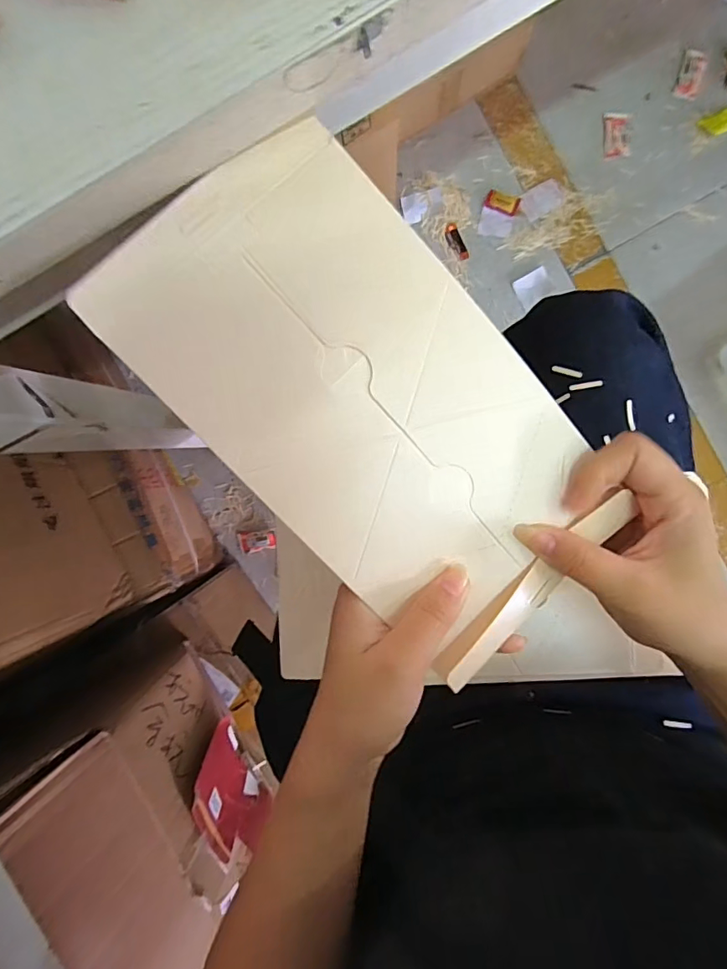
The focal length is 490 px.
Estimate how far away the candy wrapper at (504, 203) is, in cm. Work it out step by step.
Opposite edges: (484, 198), (519, 208)
True size ≈ 6.3 cm
Size in pixels = √((519 - 484)² + (208 - 198)²) = 36 px
Distance from the camera = focal length · true size / size in pixels = 490 · 6.3 / 36 = 85.8 cm
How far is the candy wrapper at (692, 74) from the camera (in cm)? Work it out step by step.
Opposite edges: (698, 50), (683, 99)
True size ≈ 8.9 cm
Size in pixels = √((698 - 683)² + (99 - 50)²) = 51 px
Distance from the camera = focal length · true size / size in pixels = 490 · 8.9 / 51 = 85.5 cm
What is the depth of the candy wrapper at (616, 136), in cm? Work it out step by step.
Opposite edges: (615, 113), (615, 158)
True size ≈ 7.9 cm
Size in pixels = 158 - 113 = 45 px
Distance from the camera = focal length · true size / size in pixels = 490 · 7.9 / 45 = 86.0 cm
